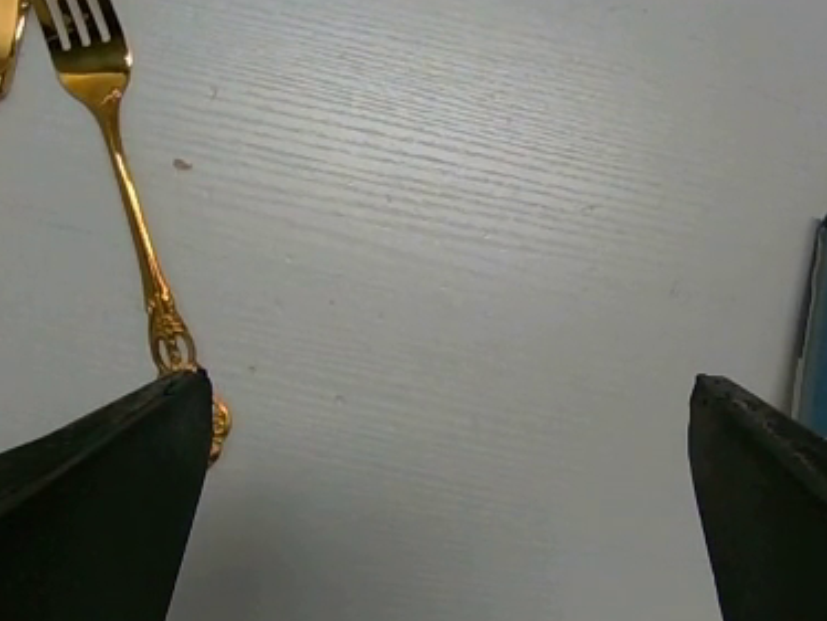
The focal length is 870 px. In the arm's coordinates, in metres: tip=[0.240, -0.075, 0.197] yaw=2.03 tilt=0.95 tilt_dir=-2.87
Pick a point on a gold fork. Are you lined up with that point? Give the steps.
Gold fork: at (91, 60)
Going straight down, the gripper lands at: (347, 359)
Gap right in the image: about -0.093 m
Gap up in the image: about 0.107 m
Image right, in the arm's axes = (cos(yaw), sin(yaw)) = (cos(2.03), sin(2.03)) = (-0.443, 0.896)
Image up, in the arm's axes = (-sin(yaw), cos(yaw)) = (-0.896, -0.443)
Move = gap right * image right + gap up * image up = -0.093 * (-0.443, 0.896) + 0.107 * (-0.896, -0.443) = (-0.055, -0.131) m
Goal = tip + move = (0.240, -0.075) + (-0.055, -0.131) = (0.185, -0.206) m
Length of the move = sqrt((-0.055)^2 + (-0.131)^2) = 0.142 m
Lined up (within 0.02 m)? 0.142 >= 0.02, so no
